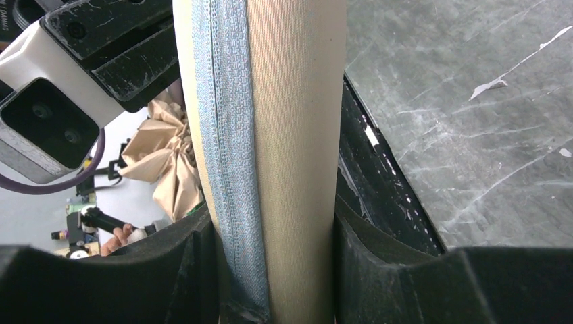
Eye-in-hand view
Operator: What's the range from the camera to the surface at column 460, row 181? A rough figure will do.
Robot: about 12 inches
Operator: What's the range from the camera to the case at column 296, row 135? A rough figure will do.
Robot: about 3 inches
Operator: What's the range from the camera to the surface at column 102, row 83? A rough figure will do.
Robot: about 6 inches
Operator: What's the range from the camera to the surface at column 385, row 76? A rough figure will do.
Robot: about 15 inches
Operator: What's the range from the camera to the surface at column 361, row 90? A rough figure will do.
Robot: about 16 inches
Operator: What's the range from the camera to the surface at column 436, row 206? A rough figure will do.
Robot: about 13 inches
